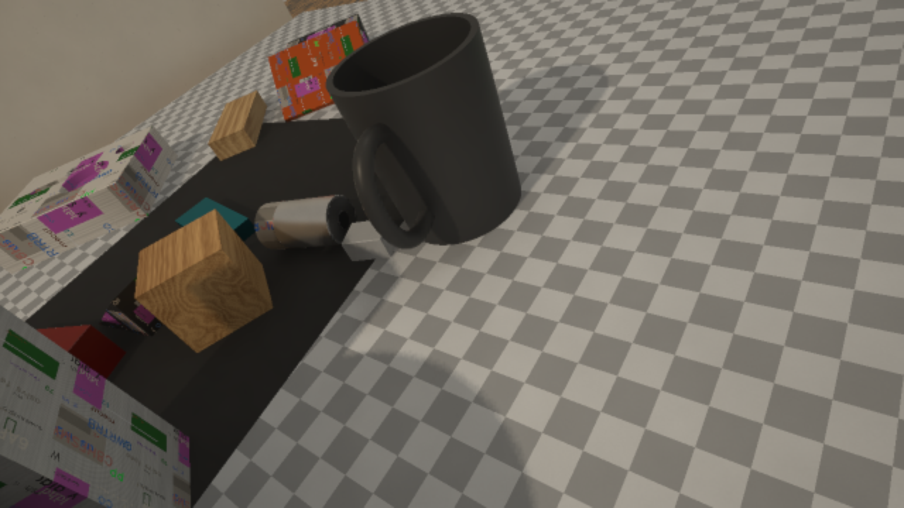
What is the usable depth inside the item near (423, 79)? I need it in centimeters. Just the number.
9.6
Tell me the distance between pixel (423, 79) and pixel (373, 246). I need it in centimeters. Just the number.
11.3
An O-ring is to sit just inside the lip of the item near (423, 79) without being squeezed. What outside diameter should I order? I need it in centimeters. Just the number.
7.7
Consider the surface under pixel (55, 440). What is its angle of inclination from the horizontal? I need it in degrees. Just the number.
90
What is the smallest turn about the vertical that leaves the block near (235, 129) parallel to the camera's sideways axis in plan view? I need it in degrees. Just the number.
80
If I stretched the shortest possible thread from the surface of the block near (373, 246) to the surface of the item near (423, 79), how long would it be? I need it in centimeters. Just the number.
0.6
